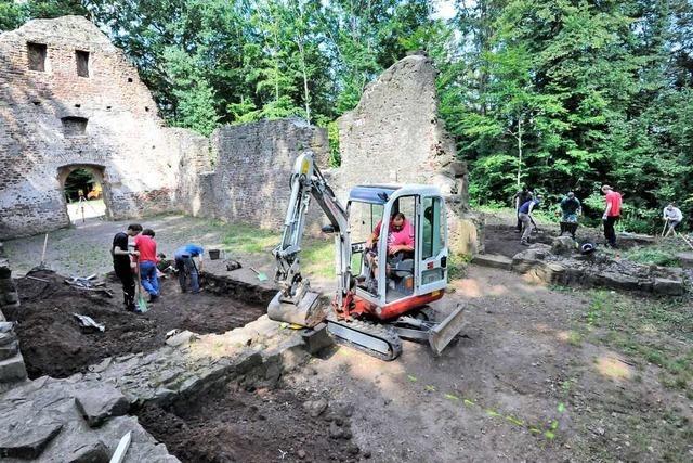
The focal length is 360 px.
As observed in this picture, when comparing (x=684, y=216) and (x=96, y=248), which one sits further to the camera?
(x=684, y=216)

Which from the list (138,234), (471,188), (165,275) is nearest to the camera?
(138,234)

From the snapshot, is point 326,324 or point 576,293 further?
point 576,293

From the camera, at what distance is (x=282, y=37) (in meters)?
20.4

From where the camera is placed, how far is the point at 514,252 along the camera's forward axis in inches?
369

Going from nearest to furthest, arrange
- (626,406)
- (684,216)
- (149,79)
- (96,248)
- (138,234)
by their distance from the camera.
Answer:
(626,406), (138,234), (96,248), (684,216), (149,79)

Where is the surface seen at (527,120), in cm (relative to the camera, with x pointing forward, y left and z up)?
(1602, -807, 491)

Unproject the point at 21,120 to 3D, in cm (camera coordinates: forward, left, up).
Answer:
(1343, 1214, 412)

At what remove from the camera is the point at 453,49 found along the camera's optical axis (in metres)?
20.0

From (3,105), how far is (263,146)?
9644mm

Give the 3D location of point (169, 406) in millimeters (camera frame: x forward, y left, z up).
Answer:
(3500, 1721, -1695)

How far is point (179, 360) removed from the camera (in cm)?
409

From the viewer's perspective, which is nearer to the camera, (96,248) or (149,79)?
(96,248)

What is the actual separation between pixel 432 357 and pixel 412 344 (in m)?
0.37

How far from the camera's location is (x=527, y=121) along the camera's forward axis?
52.5 feet

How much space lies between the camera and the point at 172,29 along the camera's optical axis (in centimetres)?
2195

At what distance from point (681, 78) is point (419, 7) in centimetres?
1376

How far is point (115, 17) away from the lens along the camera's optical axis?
2300 centimetres

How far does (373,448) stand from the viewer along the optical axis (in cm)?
335

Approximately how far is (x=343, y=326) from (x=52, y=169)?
49.6 feet

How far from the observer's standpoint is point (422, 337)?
4.84 metres

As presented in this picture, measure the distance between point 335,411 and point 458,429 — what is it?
1.26 m

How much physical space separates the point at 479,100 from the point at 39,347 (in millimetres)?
17528
